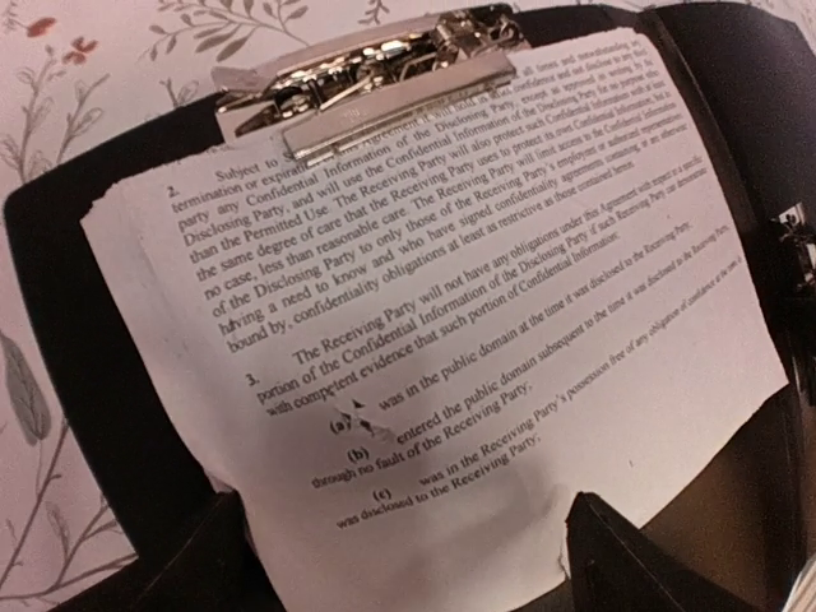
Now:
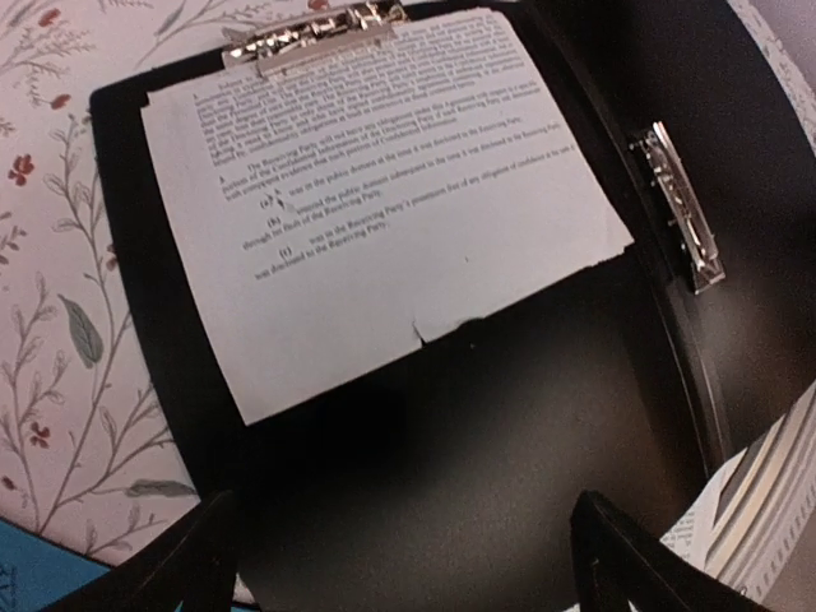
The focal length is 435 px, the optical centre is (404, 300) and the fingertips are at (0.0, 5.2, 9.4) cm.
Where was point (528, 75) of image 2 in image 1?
[692, 146]
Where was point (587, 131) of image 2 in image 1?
[748, 226]
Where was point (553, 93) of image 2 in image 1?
[718, 172]
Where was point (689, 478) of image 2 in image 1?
out of view
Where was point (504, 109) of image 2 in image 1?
[670, 209]
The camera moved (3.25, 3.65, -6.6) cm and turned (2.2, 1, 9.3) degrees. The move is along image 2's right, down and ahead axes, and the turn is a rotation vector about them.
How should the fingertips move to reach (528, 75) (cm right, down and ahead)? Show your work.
Same point in image 1: (692, 146)
Lens distortion: too large to triangulate
Depth ≈ 20.6 cm
Right of the camera ≈ 6.7 cm
Down from the camera ≈ -12.0 cm
Offset = (right, down, depth) - fingertips = (6.7, -12.0, 20.6) - (0.0, 5.2, 9.4) = (6.7, -17.2, 11.2) cm
Between the fingers? no
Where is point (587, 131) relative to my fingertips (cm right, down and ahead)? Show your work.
Same point in image 1: (748, 226)
Lens distortion: too large to triangulate
Depth ≈ 20.8 cm
Right of the camera ≈ 9.8 cm
Down from the camera ≈ -9.0 cm
Offset = (right, down, depth) - fingertips = (9.8, -9.0, 20.8) - (0.0, 5.2, 9.4) = (9.8, -14.2, 11.4) cm
Between the fingers? no
